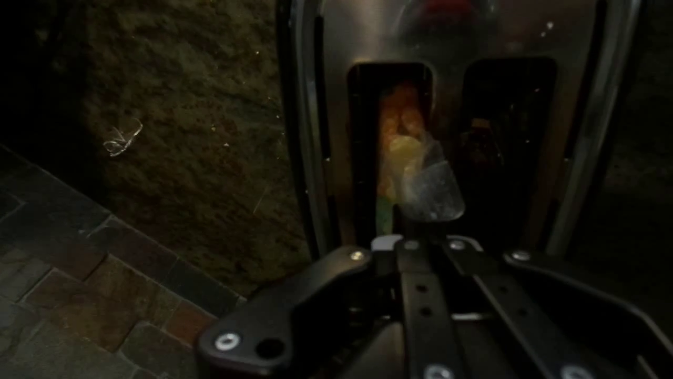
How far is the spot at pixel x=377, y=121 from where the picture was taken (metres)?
0.180

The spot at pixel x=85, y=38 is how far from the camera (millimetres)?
362

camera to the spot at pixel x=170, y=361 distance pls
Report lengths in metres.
0.428

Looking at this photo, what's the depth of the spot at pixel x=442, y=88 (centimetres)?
16.3

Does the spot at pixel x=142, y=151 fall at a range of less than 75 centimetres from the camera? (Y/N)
Y

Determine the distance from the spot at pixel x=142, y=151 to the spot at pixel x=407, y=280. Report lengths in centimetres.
40.6

